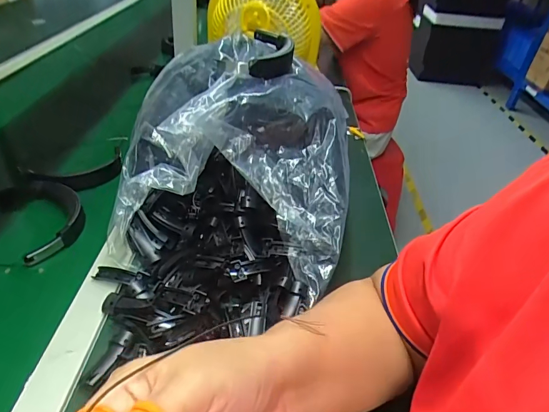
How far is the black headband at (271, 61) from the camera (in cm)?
57.0
